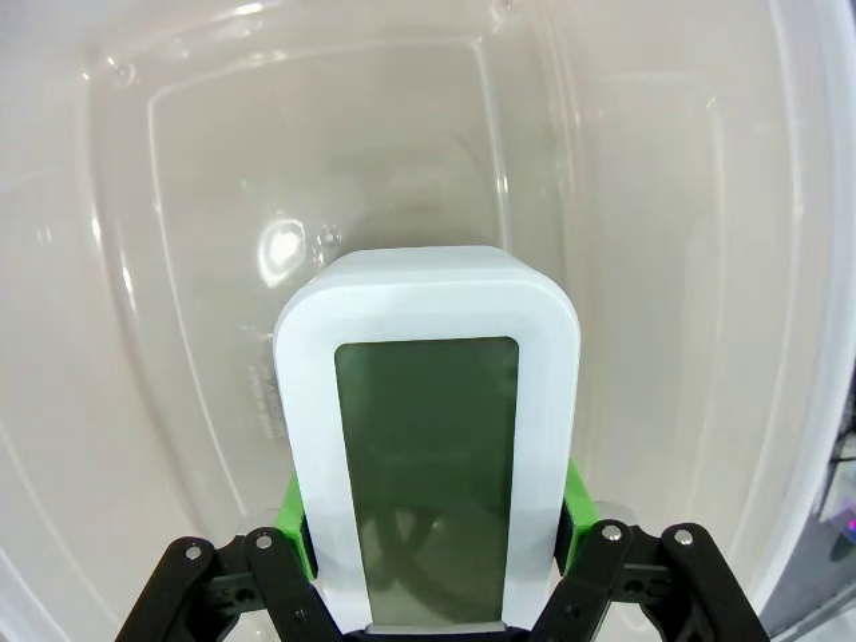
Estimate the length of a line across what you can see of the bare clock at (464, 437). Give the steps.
Actual span ≈ 6.1 cm
Opposite edges: (291, 441), (570, 435)
Apparent span = √((570 − 291)² + (441 − 435)²) = 279 px
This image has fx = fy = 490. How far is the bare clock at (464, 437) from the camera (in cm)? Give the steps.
Distance from the camera = focal length × actual span / apparent span = 490 × 6.1 / 279 = 10.7 cm
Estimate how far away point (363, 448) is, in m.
0.102
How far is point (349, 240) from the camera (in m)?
0.156
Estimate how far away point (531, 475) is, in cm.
10.5
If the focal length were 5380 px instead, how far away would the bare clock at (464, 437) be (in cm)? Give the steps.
Distance from the camera = focal length × actual span / apparent span = 5380 × 6.1 / 279 = 117.6 cm
